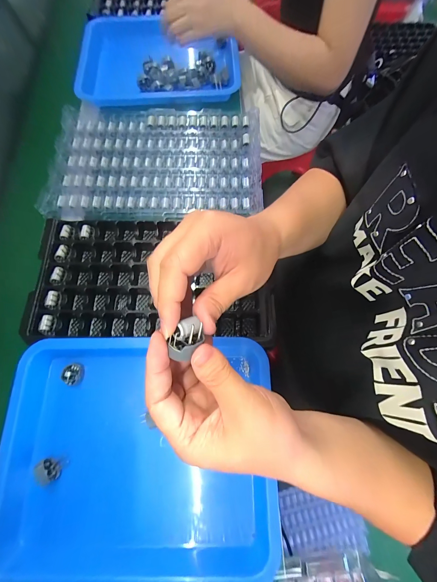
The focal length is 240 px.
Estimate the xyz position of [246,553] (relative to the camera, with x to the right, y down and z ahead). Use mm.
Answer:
(32, 298, 277)

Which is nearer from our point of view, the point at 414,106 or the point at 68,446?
the point at 414,106

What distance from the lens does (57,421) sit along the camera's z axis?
32.9 cm

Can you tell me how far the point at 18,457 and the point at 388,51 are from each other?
153.9 centimetres

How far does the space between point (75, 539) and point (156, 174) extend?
52.0cm

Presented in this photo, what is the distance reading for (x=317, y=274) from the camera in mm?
363

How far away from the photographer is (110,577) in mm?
259

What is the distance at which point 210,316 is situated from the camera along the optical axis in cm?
17.7

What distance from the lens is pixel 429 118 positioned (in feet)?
0.663

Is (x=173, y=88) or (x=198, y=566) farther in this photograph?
(x=173, y=88)

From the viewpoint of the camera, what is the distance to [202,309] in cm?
18.0

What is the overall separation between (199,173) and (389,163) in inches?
11.35

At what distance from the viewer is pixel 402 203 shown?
0.738 feet

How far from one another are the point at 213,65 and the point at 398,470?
734 millimetres

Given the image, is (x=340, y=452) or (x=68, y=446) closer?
(x=340, y=452)

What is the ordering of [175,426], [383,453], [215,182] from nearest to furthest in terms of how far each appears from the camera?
[175,426] → [383,453] → [215,182]

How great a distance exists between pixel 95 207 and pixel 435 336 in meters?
0.474

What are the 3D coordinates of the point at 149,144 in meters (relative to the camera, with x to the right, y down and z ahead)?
(-0.130, -0.275, 0.458)

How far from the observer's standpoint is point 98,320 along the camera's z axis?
37.4 centimetres

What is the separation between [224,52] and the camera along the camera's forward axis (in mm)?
541

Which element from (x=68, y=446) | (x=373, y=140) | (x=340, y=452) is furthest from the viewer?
(x=68, y=446)

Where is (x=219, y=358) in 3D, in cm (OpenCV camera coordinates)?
(0.0, 4.7, 17.2)

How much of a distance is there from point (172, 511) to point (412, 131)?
1.623 ft
